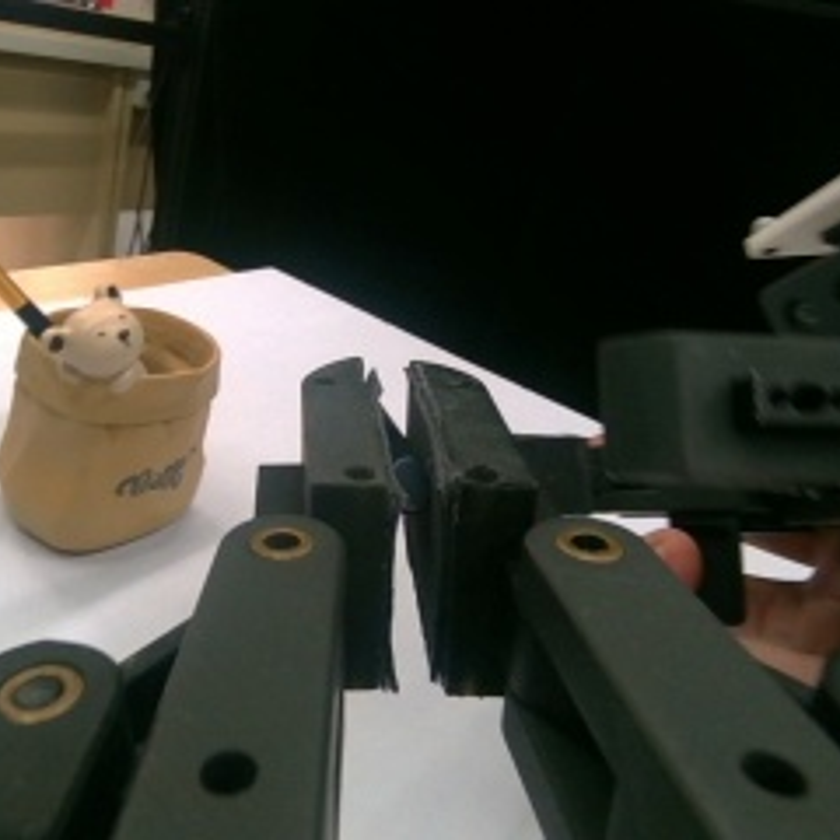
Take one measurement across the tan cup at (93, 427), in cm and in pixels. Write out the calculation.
Actual span ≈ 7.4 cm
Endpoints: (12, 411), (201, 449)
Span in pixels = √((201 − 12)² + (449 − 411)²) = 193 px
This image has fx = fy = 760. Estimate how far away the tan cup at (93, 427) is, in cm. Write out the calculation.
Distance = focal length × actual span / span in pixels = 760 × 7.4 / 193 = 29.1 cm
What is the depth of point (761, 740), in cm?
5.1
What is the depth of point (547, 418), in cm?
51.4
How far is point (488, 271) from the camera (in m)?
1.055
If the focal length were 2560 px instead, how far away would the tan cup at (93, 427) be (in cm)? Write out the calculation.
Distance = focal length × actual span / span in pixels = 2560 × 7.4 / 193 = 98.2 cm
